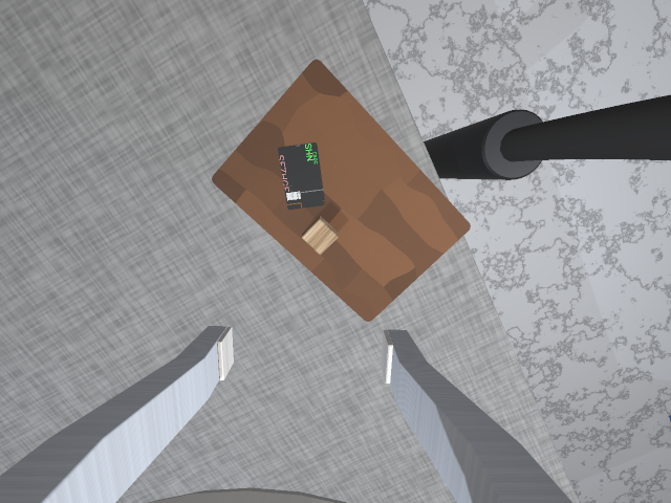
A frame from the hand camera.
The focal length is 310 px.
est. distance point (62, 286) to the block near (320, 235) ... 16 in
est. distance point (655, 390) to the card near (301, 175) ... 79 in
est. distance point (434, 8) to point (257, 102) ... 39 in
